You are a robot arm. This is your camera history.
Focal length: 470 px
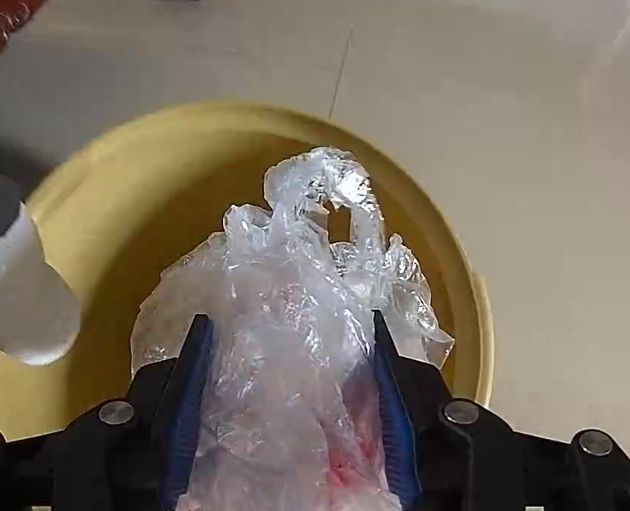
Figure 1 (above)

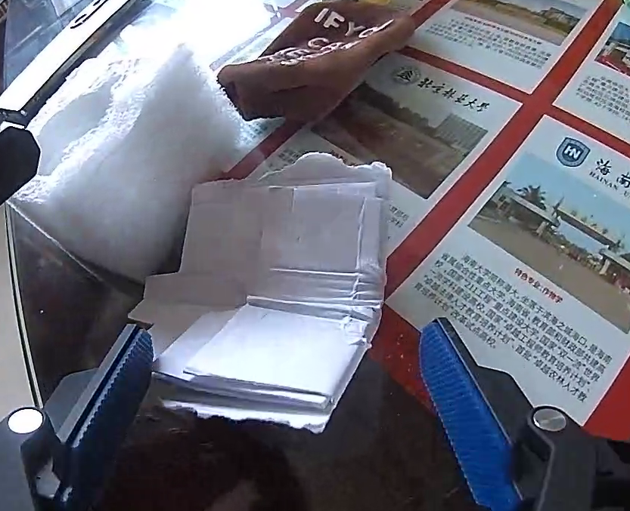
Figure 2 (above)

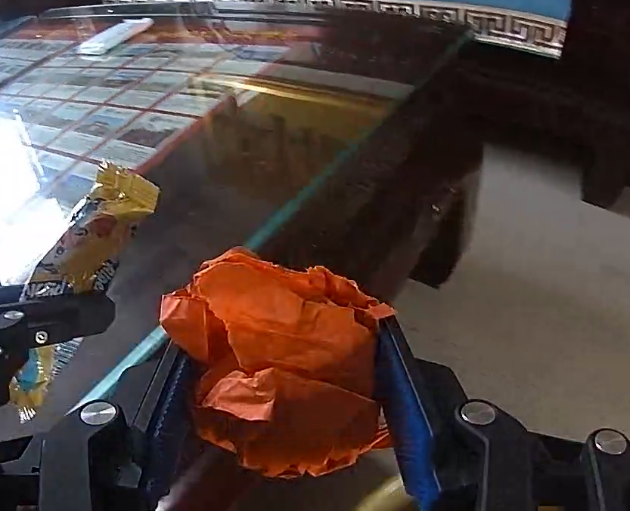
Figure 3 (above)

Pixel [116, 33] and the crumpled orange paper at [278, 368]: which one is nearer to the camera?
Looking at pixel [116, 33] and the crumpled orange paper at [278, 368], what sits nearer the lens is the crumpled orange paper at [278, 368].
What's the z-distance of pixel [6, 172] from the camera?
Measured from the camera, pixel [6, 172] is 41.8cm away.
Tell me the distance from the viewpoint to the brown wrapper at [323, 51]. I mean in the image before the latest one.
In camera coordinates, the brown wrapper at [323, 51] has a depth of 18.0cm.
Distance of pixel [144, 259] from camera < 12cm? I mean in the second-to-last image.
nope
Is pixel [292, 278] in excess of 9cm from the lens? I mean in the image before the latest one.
yep
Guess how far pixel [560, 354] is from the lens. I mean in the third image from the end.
Pixel [560, 354] sits 49.7cm from the camera.
